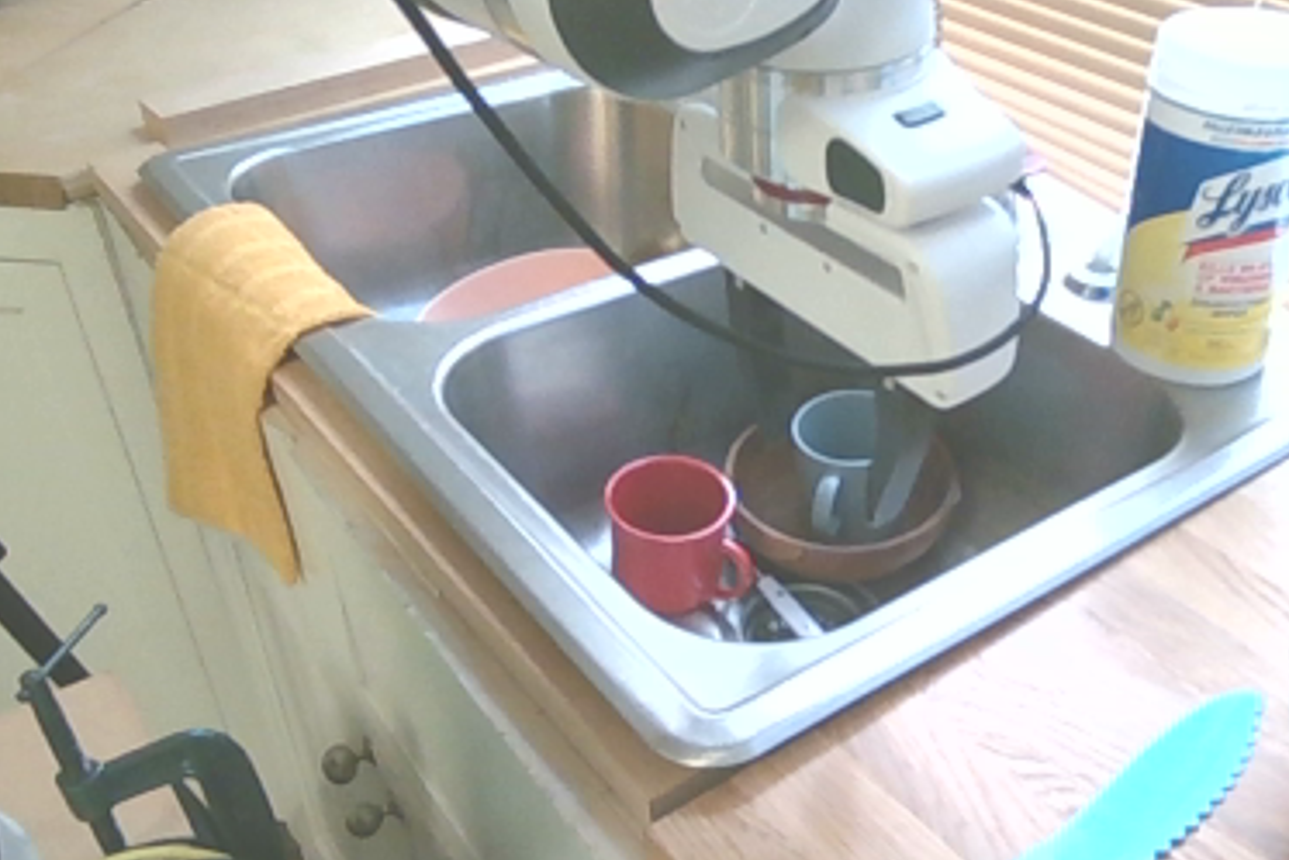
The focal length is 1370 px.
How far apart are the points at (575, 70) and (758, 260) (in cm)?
17.7
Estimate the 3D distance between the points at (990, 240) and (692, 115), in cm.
16.7
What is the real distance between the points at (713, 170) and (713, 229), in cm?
2.8
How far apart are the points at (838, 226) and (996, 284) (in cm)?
7.4
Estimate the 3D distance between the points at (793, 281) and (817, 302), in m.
0.017
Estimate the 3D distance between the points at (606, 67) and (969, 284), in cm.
15.9
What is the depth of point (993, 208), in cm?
51.7
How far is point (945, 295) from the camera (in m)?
0.505
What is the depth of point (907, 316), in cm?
53.3
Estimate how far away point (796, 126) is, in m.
0.509
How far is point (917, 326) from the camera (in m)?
0.530
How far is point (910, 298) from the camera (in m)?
0.527
